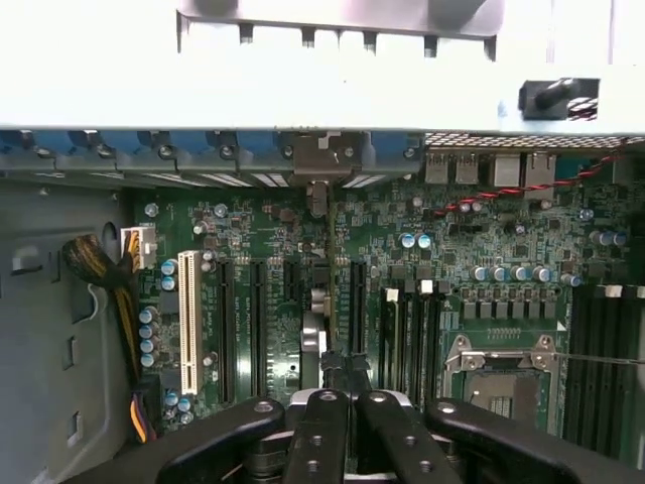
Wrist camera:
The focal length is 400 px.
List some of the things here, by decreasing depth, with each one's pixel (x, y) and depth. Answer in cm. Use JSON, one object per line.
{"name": "black RAM slot", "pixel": [606, 407], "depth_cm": 26.0}
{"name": "black RAM slot", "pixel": [591, 376], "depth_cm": 25.7}
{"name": "black RAM slot", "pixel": [579, 333], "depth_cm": 25.5}
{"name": "green computer motherboard", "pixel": [458, 305], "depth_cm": 25.1}
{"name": "black RAM slot", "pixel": [433, 308], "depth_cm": 24.8}
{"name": "blue capacitor", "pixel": [184, 405], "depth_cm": 24.4}
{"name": "blue capacitor", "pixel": [171, 399], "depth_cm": 24.4}
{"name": "blue capacitor", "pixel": [407, 241], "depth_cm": 24.2}
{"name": "black RAM slot", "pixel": [258, 270], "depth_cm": 24.1}
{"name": "black RAM slot", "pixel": [358, 270], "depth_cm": 24.1}
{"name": "black RAM slot", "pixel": [291, 269], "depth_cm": 24.1}
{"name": "blue capacitor", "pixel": [147, 360], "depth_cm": 24.0}
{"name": "black RAM slot", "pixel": [224, 268], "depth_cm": 24.0}
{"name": "blue capacitor", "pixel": [423, 241], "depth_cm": 24.0}
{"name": "blue capacitor", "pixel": [145, 331], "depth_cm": 23.9}
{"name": "blue capacitor", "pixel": [146, 346], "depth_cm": 23.9}
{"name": "blue capacitor", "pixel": [168, 283], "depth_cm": 23.7}
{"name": "blue capacitor", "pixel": [168, 267], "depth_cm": 23.6}
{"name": "red and black wire", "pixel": [592, 170], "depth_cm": 23.5}
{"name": "white PCI slot", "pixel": [189, 274], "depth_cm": 23.1}

